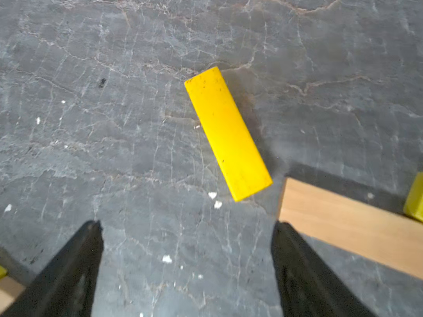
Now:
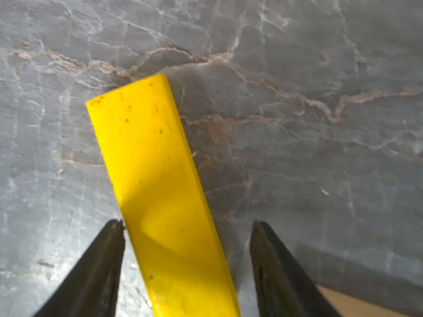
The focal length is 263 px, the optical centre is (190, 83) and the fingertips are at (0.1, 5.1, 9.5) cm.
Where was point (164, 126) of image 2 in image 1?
[221, 87]
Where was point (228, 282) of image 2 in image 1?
[264, 166]
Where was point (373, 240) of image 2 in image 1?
[331, 157]
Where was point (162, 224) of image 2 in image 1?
[226, 135]
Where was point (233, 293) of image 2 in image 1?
[267, 171]
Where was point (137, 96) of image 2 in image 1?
[207, 76]
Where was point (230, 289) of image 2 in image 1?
[265, 169]
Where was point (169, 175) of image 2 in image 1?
[226, 110]
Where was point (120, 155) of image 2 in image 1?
[200, 101]
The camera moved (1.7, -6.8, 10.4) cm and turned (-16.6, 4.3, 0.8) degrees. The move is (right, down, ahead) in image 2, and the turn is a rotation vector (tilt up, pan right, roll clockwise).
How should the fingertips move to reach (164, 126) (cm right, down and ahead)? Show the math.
In image 1: (221, 87)
Lens distortion: small
Corrected for the turn = (221, 87) rotated by (16.6, -4.3, -0.8) degrees = (201, 9)
Parallax in y = 9 − 126 = -117 px
Pixels from centre = 9 − 83 = -74 px
Depth = (focal length × move down − pixels from centre × move ahead) / parallax = (263 × (-6.8) − (-74) × 10.4) / (-117) = (-1788.4 − (-769.6)) / (-117) = -1018.8 / (-117) = 8.7 cm
Right of the camera = (x − centre x) × depth / focal length = (164 − 190) × 8.7 / 263 = -0.9 cm
Down from the camera = (y − centre y) × depth / focal length = (126 − 83) × 8.7 / 263 = 1.4 cm
Offset = (right, down, depth) − fingertips = (-0.9, 1.4, 8.7) − (0.1, 5.1, 9.5) = (-1.0, -3.7, -0.8) cm
If I closed now, would that point be between the fingertips? no
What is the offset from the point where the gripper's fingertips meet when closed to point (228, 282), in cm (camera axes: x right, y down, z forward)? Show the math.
In image 1: (264, 166)
Lens distortion: small
Corrected for the turn = (264, 166) rotated by (16.6, -4.3, -0.8) degrees = (241, 86)
Parallax in y = 86 − 282 = -196 px
Pixels from centre = 86 − 83 = 3 px
Depth = (focal length × move down − pixels from centre × move ahead) / parallax = (263 × (-6.8) − 3 × 10.4) / (-196) = (-1788.4 − 31.2) / (-196) = -1819.6 / (-196) = 9.3 cm
Right of the camera ≈ 1.3 cm
Down from the camera ≈ 6.5 cm
Offset = (right, down, depth) − fingertips = (1.3, 6.5, 9.3) − (0.1, 5.1, 9.5) = (1.2, 1.4, -0.2) cm
If I closed now, would that point be between the fingertips? maybe
